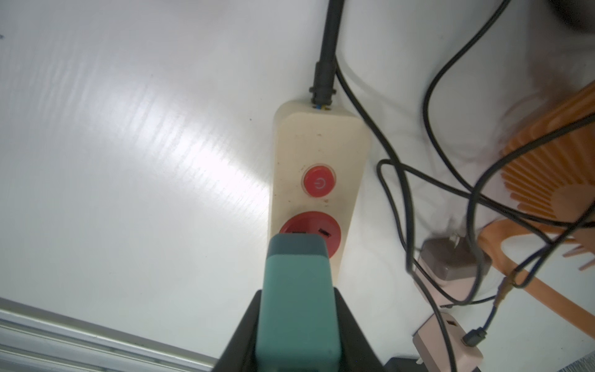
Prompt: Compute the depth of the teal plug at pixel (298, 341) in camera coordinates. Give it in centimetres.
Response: That's 6.1 centimetres.

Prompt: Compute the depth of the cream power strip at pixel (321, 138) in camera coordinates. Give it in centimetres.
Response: That's 8.7 centimetres.

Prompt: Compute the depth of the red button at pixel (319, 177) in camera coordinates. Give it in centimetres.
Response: That's 9.4 centimetres.

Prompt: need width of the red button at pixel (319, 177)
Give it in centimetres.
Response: Something like 1.5 centimetres.

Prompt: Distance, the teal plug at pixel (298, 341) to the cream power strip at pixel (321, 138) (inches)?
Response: 2.6 inches

